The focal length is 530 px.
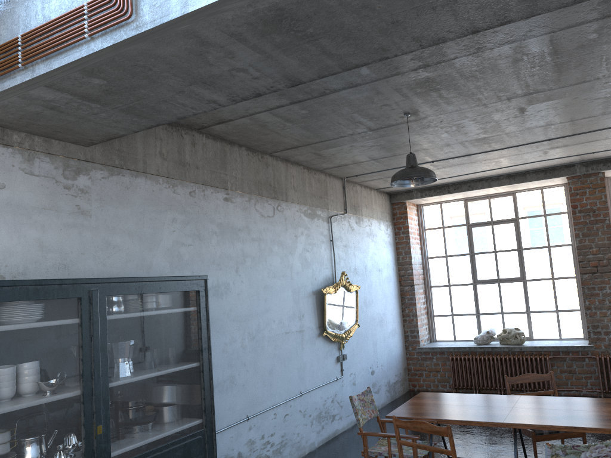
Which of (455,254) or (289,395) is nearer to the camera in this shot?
(289,395)

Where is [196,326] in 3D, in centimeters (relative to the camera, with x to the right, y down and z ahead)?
(-92, 83, 449)

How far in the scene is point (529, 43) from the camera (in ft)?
13.6

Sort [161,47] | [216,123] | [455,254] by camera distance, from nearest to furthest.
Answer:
1. [161,47]
2. [216,123]
3. [455,254]

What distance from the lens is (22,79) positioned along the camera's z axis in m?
3.07

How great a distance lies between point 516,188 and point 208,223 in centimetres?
669

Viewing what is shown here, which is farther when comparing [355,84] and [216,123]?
[216,123]

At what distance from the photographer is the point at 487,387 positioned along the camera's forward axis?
9.46 metres

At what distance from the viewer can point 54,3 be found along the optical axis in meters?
2.96

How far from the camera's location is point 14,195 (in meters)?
3.82

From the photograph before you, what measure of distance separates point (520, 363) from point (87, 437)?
776cm

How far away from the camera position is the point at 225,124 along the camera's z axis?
558 cm

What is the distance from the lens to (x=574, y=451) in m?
3.43

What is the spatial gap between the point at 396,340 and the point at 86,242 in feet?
23.0

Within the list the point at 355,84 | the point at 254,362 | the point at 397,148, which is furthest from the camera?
the point at 397,148

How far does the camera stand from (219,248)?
578cm

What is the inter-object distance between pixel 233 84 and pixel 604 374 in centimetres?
809

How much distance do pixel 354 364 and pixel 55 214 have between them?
217 inches

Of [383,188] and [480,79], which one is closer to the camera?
[480,79]

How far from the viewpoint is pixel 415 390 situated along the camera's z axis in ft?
33.7

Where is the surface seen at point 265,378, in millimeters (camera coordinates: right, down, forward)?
(-468, 1761, 6235)

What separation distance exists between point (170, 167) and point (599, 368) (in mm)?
7517

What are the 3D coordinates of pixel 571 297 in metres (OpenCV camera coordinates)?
(4.89, 1.25, 9.72)
